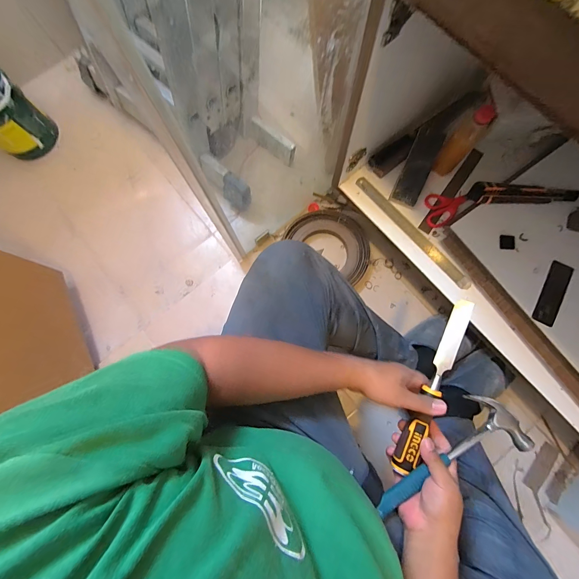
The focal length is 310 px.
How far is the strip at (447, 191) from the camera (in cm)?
72.1
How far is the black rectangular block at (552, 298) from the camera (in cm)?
62.2
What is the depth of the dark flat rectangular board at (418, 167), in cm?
69.1
